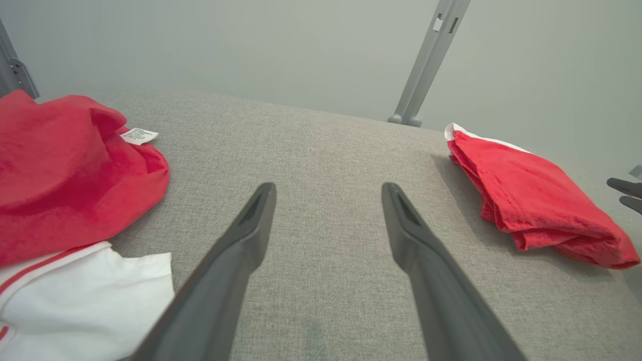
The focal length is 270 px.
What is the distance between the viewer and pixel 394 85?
690 millimetres

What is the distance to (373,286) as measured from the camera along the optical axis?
0.197 metres

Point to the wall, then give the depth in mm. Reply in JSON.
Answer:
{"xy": [191, 44], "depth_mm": 604}

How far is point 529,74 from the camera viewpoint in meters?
0.684

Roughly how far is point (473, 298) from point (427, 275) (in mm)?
11

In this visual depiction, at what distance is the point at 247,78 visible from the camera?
2.177 ft

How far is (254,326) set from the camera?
165 millimetres

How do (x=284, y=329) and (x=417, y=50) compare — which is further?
(x=417, y=50)

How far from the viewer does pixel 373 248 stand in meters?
0.221

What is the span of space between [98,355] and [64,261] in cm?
5.4

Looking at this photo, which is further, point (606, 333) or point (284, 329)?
point (606, 333)

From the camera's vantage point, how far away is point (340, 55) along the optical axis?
2.086 ft

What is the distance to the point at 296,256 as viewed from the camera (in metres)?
0.203

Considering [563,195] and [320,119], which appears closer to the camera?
[563,195]

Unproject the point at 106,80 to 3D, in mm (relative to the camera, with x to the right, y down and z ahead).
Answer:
(-547, -256, 646)

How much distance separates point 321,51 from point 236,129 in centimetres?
41.4

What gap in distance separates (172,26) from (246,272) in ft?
2.295

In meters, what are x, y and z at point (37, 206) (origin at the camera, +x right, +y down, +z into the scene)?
(-0.160, 0.015, 0.141)
